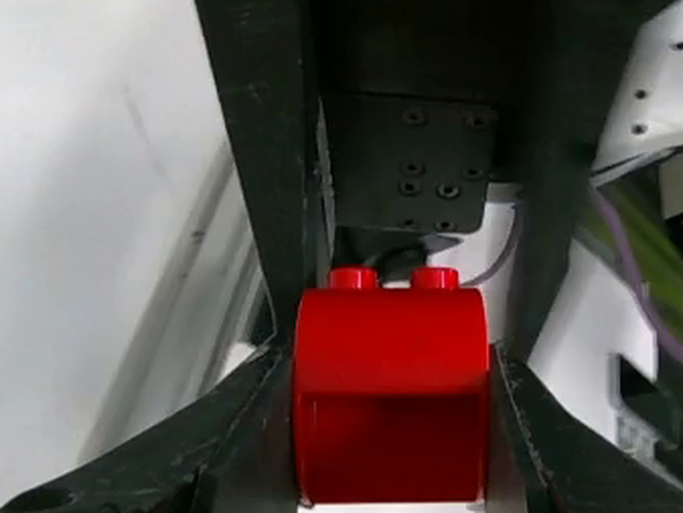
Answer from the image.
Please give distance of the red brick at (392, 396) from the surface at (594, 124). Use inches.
~2.7 in
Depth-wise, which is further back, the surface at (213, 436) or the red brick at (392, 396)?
It's the red brick at (392, 396).
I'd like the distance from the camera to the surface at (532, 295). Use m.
Roughly 0.166 m.
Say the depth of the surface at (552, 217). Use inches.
I'd say 6.3 in.
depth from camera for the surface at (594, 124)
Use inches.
6.0 in.
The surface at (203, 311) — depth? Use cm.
Around 59.4 cm.
